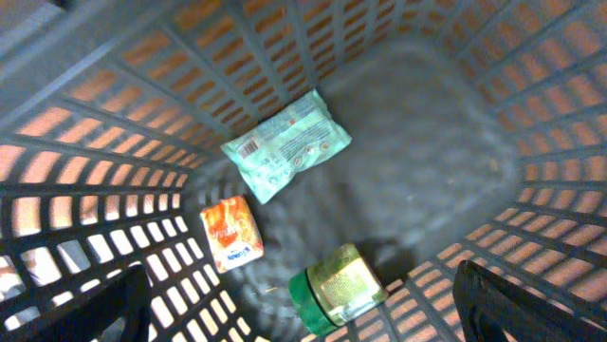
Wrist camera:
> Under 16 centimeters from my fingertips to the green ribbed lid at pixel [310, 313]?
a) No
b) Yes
a
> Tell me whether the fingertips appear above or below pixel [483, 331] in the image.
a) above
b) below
a
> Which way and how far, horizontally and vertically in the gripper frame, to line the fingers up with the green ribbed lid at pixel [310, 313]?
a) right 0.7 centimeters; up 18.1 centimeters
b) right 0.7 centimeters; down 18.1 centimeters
b
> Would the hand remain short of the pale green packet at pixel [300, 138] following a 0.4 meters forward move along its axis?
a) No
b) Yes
a
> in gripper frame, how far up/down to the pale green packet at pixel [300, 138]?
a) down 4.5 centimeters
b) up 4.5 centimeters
a
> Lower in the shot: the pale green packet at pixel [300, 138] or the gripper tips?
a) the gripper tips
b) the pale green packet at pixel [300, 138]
a
